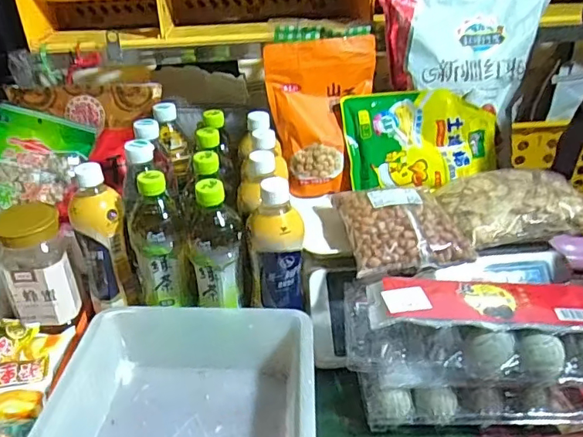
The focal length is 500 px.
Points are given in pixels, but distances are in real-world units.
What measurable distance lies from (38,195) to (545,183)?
2.298 feet

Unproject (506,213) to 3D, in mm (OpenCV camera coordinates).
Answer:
(251, -6, 599)

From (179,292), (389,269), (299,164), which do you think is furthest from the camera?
(299,164)

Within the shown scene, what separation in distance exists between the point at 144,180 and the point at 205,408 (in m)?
0.258

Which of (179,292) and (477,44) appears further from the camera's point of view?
(477,44)

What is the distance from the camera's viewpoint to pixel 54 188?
72.1 centimetres

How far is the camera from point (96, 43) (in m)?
0.743

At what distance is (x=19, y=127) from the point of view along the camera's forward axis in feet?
2.475

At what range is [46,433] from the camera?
1.425 feet

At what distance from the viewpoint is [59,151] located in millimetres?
746

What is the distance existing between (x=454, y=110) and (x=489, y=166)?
10.1 centimetres

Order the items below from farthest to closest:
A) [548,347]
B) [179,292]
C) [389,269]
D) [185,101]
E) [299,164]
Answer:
1. [185,101]
2. [299,164]
3. [179,292]
4. [389,269]
5. [548,347]

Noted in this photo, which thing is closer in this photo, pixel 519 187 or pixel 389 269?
pixel 389 269

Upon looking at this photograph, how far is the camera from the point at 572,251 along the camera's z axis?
78.6cm

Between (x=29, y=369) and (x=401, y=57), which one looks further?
(x=401, y=57)

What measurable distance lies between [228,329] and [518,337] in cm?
30.1

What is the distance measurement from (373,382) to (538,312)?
166 millimetres

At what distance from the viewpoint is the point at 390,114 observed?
2.335 ft

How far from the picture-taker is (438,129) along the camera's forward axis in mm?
719

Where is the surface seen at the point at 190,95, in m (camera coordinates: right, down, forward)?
(-0.168, -0.205, 0.821)

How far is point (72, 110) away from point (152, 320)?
0.364 m

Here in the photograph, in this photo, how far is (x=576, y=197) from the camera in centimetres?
63.1

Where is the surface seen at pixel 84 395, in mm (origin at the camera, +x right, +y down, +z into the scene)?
(-210, 179, 495)
